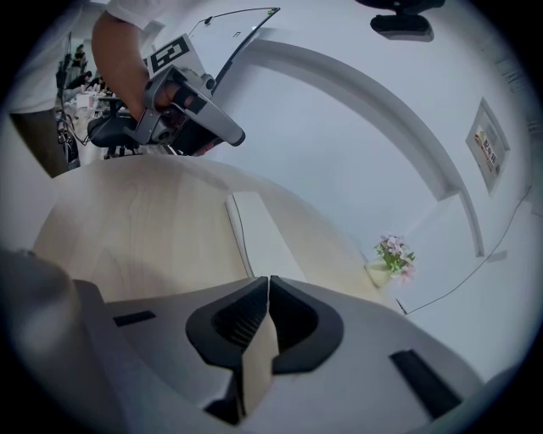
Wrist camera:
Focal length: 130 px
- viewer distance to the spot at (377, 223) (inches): 27.0
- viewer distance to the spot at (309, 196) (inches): 32.6
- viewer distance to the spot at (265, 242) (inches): 6.3
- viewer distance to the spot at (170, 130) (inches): 5.4
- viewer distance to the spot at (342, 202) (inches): 29.5
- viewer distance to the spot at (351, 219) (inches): 29.6
